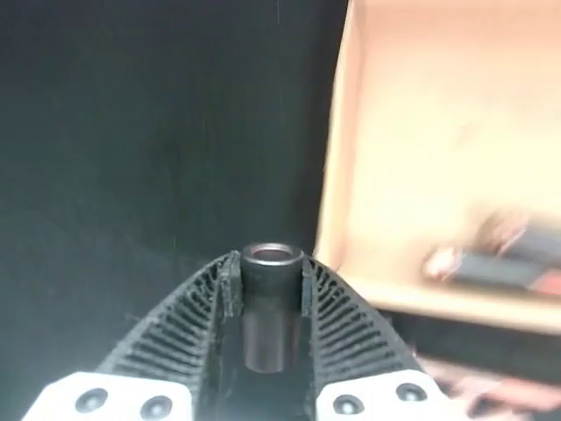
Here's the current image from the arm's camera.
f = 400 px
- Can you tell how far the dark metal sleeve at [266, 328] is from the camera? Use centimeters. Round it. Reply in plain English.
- 12 cm.
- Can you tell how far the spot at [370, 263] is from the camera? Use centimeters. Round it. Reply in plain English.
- 22 cm.
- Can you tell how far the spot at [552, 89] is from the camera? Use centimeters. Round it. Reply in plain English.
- 20 cm.
